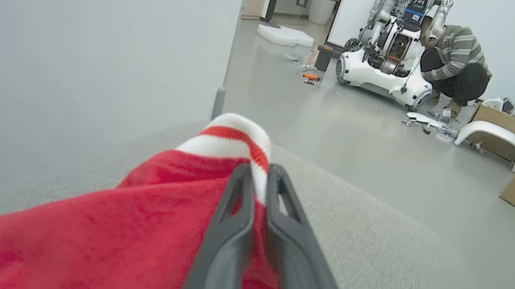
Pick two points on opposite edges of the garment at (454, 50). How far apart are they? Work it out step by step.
Real size ≈ 32.2 cm
Opposite edges: (453, 25), (456, 74)
Size in pixels = √((456 - 453)² + (74 - 25)²) = 49 px
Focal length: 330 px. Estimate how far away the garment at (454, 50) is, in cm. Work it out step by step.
Distance = focal length × real size / size in pixels = 330 × 32.2 / 49 = 216.9 cm
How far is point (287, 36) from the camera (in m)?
3.294
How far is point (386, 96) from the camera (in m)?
2.440
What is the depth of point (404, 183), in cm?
148.0
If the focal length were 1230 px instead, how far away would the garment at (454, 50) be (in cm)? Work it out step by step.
Distance = focal length × real size / size in pixels = 1230 × 32.2 / 49 = 808.3 cm
